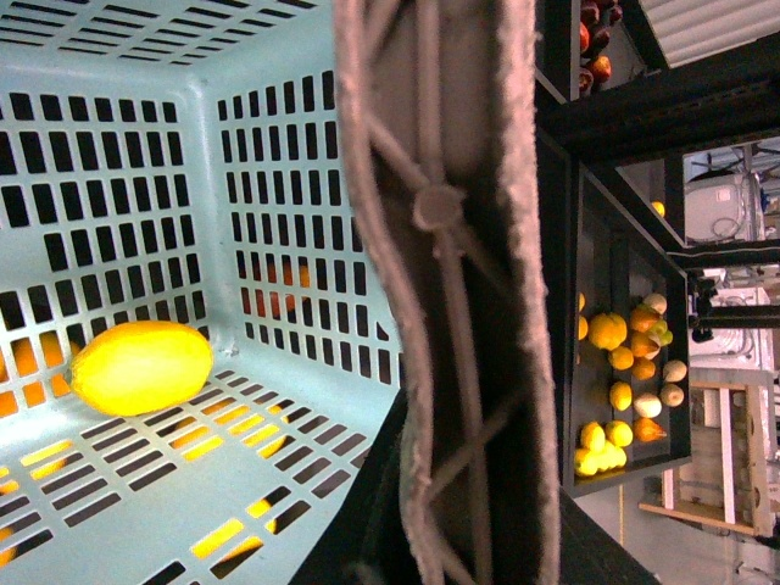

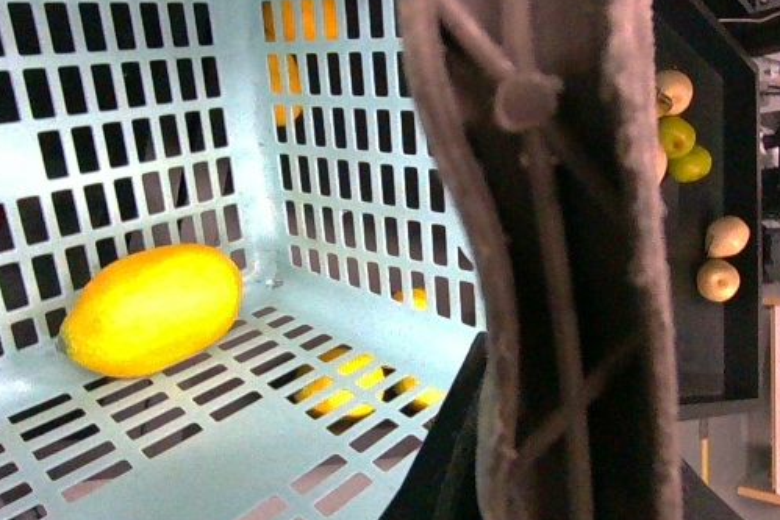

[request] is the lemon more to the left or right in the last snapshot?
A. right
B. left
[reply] B. left
